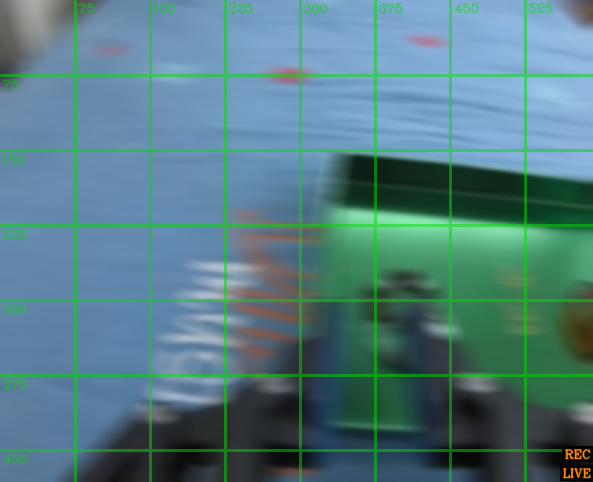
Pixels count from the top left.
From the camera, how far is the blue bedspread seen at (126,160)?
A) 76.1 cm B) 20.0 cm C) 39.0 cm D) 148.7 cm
C
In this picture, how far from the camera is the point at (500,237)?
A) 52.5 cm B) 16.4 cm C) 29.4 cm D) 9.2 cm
C
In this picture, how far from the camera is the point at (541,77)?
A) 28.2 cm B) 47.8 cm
B
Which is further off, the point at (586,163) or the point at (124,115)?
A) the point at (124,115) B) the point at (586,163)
A
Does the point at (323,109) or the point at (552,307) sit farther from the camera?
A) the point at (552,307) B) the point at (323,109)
B
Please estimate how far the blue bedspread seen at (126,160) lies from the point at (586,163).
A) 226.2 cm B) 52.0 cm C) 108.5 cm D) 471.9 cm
B
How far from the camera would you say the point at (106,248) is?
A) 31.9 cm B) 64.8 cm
A
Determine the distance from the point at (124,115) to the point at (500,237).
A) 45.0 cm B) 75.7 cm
A
